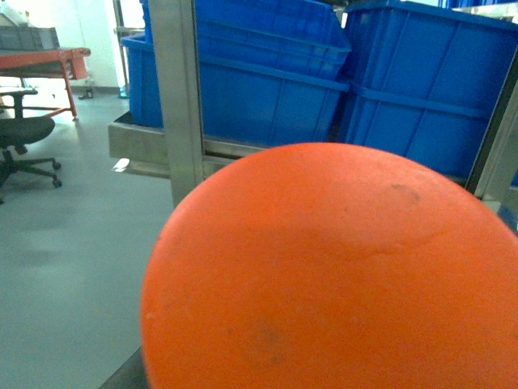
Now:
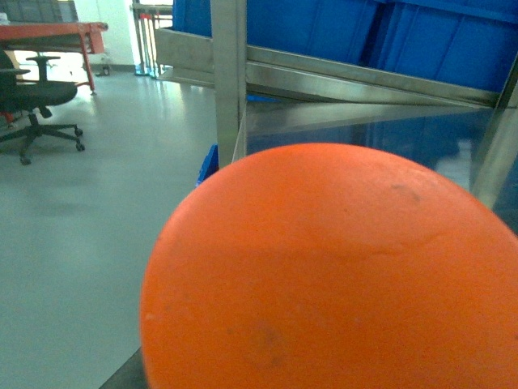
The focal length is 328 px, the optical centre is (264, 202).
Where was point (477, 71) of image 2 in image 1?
[443, 157]
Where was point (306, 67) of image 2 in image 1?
hidden
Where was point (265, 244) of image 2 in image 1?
moved
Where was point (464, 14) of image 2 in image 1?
[426, 107]
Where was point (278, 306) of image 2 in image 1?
moved
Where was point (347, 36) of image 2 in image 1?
[311, 120]
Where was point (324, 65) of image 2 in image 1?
hidden
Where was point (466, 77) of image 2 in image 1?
[432, 162]
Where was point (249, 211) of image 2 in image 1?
moved
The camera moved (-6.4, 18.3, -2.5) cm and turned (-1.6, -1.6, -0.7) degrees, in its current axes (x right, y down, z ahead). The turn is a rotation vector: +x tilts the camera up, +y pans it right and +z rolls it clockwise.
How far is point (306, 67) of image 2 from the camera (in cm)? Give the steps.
Match in image 1: hidden, so can't triangulate
Estimated depth ≈ 70.7 cm
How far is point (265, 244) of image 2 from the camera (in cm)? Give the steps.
Match in image 1: it moved, so can't triangulate
Estimated depth ≈ 6.4 cm
